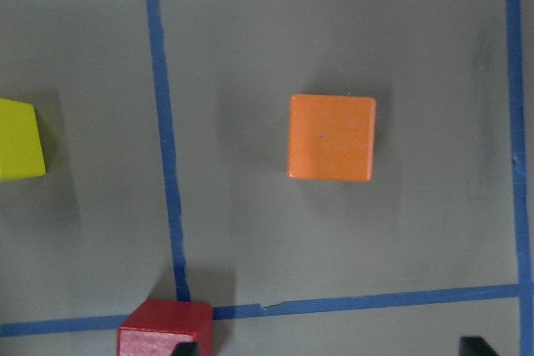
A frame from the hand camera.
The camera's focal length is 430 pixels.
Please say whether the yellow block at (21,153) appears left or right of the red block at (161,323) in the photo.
Left.
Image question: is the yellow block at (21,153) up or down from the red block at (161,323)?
Up.
